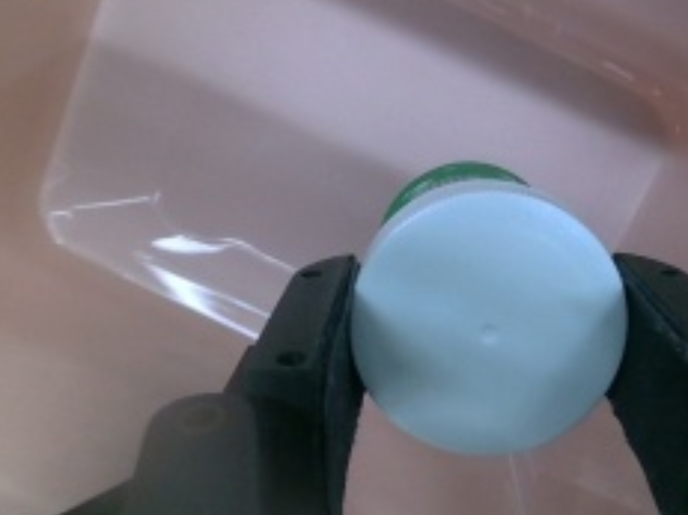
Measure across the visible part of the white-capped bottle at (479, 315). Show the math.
Actual size ≈ 3.8 cm
Edge pixels: (352, 315), (626, 315)
Size in pixels = 626 − 352 = 274 px
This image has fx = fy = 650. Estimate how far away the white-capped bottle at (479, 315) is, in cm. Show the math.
Distance from the camera = focal length × actual size ÷ size in pixels = 650 × 3.8 ÷ 274 = 9.0 cm
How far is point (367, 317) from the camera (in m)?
0.091
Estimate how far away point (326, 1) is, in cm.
22.0
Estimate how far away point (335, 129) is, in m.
0.230
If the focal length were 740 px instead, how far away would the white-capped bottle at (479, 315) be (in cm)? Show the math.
Distance from the camera = focal length × actual size ÷ size in pixels = 740 × 3.8 ÷ 274 = 10.3 cm
